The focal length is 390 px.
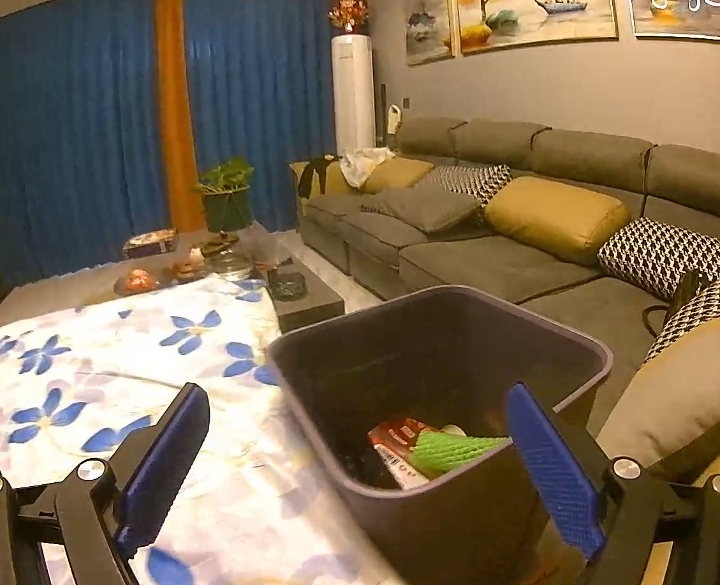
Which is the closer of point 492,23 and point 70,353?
point 70,353

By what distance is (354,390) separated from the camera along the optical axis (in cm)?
40.9

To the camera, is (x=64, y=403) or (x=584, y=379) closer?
(x=584, y=379)

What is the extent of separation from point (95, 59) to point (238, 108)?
1.348m

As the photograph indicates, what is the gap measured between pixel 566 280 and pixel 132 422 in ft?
4.305

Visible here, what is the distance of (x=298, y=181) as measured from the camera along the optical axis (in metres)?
2.711

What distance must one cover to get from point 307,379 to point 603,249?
127.9 centimetres

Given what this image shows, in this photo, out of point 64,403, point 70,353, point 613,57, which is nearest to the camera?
point 64,403

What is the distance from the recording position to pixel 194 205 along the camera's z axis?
2.986 metres

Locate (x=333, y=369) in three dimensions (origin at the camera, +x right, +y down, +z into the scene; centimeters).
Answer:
(-2.6, 7.8, 39.5)

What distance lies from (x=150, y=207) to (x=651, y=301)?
10.793ft

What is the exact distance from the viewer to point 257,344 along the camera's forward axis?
451 millimetres

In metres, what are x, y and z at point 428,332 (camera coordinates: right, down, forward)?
(0.076, 0.045, 0.433)

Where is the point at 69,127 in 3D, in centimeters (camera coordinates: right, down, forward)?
(-230.5, -129.9, 230.0)

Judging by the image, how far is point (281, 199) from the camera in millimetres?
3331

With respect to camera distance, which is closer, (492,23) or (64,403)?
(64,403)

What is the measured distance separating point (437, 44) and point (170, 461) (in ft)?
9.857

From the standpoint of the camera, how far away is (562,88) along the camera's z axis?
1.659 m

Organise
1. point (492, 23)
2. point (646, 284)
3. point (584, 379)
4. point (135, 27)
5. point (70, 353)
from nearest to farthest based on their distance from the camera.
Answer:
point (584, 379), point (70, 353), point (646, 284), point (492, 23), point (135, 27)

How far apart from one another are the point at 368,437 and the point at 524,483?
0.213 meters

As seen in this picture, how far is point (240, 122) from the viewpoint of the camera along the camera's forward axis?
116.15 inches

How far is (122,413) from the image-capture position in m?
0.326

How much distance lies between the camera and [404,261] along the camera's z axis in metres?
1.590
